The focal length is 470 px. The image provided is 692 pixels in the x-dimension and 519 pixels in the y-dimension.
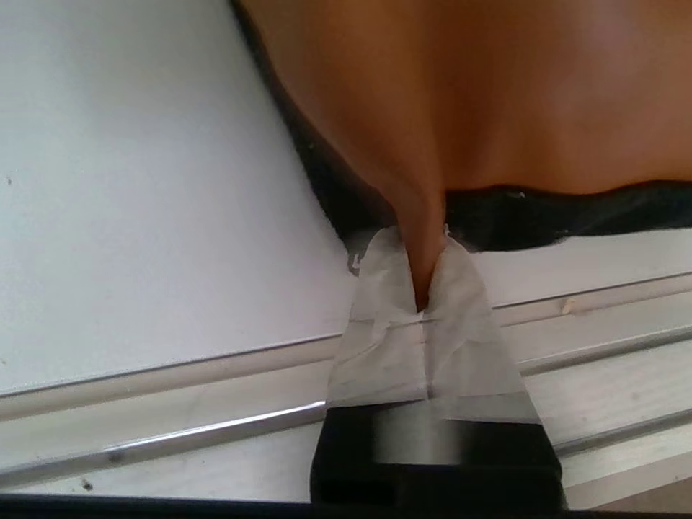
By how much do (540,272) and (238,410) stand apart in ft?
0.51

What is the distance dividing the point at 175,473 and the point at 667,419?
236 mm

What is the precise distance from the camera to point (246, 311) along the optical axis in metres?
0.20

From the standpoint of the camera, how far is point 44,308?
0.19 m

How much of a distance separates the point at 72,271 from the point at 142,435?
0.235 ft

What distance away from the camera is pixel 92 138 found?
201 millimetres

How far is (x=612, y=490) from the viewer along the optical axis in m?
0.22

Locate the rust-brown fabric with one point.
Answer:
[556, 94]

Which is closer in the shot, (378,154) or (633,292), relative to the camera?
(378,154)

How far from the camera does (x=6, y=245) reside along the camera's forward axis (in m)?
0.19

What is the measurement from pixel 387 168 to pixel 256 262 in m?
0.09

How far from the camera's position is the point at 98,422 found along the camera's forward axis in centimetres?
18.7

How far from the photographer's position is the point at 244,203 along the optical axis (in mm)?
206

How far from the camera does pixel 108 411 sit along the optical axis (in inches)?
7.41

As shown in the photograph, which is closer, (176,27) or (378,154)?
(378,154)

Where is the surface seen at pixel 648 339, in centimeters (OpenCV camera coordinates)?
(15.7, 4.1, 23.3)

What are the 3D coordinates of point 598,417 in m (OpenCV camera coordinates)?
(0.124, 0.078, 0.221)
